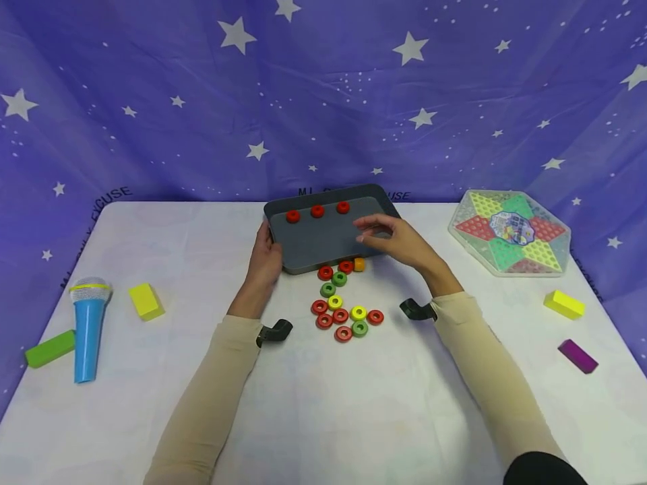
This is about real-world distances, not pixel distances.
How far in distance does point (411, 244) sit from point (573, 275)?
419 mm

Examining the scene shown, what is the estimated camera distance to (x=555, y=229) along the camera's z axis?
2.208ft

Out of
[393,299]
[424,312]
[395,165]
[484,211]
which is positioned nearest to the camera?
[424,312]

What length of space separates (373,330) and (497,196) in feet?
1.615

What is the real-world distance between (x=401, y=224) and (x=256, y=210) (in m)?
0.347

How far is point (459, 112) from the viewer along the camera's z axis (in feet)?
1.691

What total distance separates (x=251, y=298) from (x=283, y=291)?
97mm

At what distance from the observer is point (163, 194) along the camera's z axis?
2.265ft

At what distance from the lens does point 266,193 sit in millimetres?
716

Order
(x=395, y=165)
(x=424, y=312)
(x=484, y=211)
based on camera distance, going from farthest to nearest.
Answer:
(x=484, y=211)
(x=395, y=165)
(x=424, y=312)

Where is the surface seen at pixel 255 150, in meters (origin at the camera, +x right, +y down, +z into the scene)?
(-0.127, -0.193, 0.598)

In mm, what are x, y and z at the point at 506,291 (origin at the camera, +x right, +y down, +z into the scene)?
(369, 110, 594)

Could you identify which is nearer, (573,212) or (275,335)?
(275,335)

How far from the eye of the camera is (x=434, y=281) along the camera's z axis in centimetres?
44.8

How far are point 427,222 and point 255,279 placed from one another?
411 millimetres

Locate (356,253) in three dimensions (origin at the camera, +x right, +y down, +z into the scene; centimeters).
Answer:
(6.6, 2.3, 60.8)

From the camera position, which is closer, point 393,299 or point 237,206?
point 393,299

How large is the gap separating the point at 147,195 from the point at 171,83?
31.3 centimetres

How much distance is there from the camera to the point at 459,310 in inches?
16.97

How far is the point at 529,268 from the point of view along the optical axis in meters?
0.609

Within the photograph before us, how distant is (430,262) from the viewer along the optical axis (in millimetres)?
448

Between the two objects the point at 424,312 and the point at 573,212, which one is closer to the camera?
the point at 424,312

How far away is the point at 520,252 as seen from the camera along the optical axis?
631 mm
